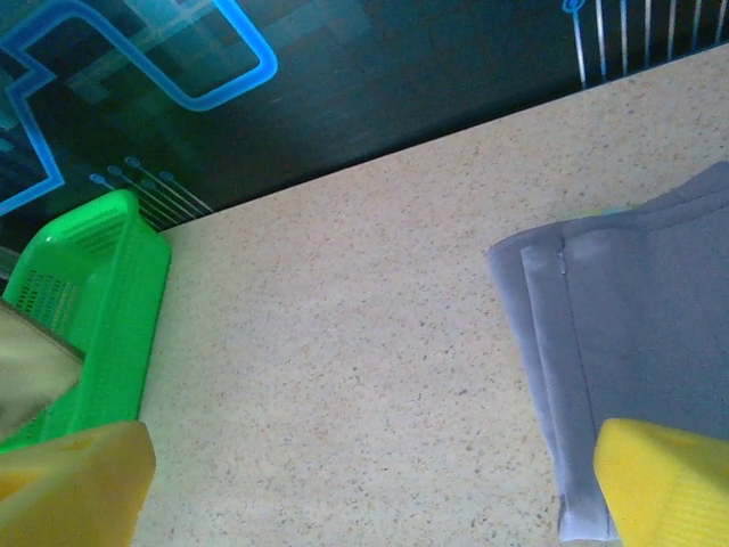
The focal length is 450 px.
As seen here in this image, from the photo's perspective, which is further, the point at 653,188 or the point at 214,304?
the point at 214,304

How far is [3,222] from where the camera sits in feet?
2.287

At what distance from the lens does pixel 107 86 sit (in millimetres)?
465

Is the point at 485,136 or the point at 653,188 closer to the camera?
the point at 653,188

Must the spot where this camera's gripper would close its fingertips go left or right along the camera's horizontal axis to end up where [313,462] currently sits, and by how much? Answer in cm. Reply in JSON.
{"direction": "left", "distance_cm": 5.0}

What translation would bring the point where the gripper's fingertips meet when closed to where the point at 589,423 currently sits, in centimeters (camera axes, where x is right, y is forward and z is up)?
(12.4, 15.5, -4.7)

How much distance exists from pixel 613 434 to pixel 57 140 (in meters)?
0.648

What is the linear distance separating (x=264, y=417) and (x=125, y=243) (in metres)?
0.288

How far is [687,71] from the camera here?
39.2cm

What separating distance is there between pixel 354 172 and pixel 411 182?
8.5cm

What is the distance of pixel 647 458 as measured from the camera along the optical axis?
77mm

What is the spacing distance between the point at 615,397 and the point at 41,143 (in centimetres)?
65.6

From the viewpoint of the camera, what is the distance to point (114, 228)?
0.653 meters

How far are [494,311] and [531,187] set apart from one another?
0.416ft

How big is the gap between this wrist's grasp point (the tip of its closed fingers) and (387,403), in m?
0.315

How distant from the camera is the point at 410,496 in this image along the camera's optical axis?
35.6 cm

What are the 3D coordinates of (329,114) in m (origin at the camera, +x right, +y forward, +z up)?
(-0.040, 0.489, 0.180)

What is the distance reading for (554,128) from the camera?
0.433m

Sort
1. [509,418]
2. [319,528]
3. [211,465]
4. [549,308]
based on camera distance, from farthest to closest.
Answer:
[211,465], [319,528], [509,418], [549,308]

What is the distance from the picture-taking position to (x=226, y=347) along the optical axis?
525mm

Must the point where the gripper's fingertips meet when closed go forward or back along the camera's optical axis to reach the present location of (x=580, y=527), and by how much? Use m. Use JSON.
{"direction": "forward", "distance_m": 0.140}

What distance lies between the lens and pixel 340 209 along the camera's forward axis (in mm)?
528

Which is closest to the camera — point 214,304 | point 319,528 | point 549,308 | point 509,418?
point 549,308

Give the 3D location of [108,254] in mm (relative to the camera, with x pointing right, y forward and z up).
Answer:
(-414, 712, 38)

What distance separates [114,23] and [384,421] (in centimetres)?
43.5

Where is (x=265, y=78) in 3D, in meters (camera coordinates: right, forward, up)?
(-0.102, 0.450, 0.203)
